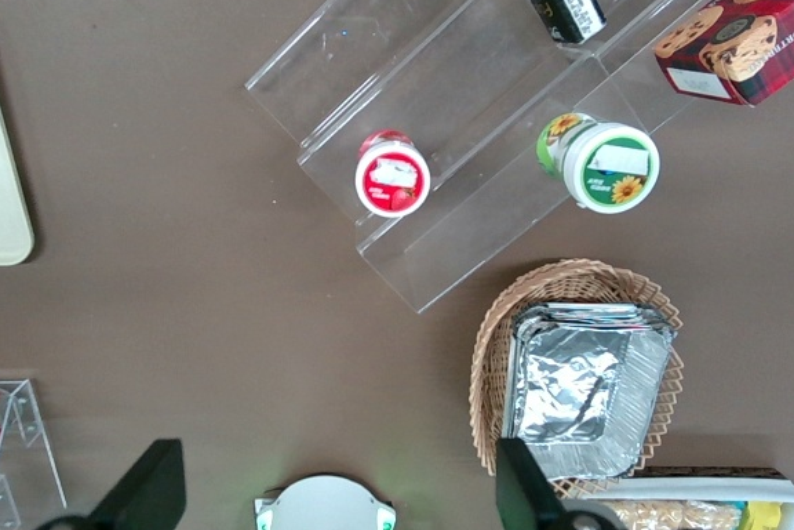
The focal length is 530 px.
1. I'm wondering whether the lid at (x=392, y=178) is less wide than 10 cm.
Yes.
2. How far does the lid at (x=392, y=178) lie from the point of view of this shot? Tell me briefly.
In this image, the depth of the lid at (x=392, y=178) is roughly 389 mm.
